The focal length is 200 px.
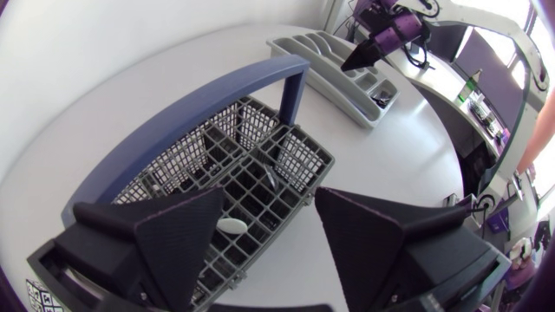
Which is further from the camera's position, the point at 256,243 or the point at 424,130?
the point at 424,130

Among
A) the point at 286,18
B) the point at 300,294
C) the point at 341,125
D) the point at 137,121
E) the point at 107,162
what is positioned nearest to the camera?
the point at 107,162

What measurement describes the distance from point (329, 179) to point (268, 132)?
174mm

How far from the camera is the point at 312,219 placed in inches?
11.07

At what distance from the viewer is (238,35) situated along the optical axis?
1.983 ft

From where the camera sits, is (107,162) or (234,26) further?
(234,26)

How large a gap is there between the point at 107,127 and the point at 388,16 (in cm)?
61.1

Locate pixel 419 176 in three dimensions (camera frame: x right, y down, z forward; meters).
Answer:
(0.360, 0.084, 0.367)

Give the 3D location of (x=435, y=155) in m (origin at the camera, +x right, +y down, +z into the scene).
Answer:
(0.489, 0.042, 0.424)

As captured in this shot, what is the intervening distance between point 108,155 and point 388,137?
0.513 m

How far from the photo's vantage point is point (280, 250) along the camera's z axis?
0.247m

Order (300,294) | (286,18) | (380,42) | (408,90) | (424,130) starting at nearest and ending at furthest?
(300,294) < (380,42) < (424,130) < (408,90) < (286,18)

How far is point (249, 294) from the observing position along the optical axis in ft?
0.663

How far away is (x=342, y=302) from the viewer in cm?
20.2

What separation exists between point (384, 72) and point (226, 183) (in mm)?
763

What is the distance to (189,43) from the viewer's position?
0.536 metres

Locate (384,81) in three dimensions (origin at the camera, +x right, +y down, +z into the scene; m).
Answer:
(0.370, -0.194, 0.533)

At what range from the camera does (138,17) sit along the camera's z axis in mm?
366

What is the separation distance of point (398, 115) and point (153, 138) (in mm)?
604

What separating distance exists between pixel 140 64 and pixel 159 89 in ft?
0.526

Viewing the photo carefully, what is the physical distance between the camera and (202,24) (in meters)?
0.560

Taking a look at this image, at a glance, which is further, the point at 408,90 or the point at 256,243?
the point at 408,90

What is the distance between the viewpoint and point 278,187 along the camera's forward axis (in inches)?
7.14
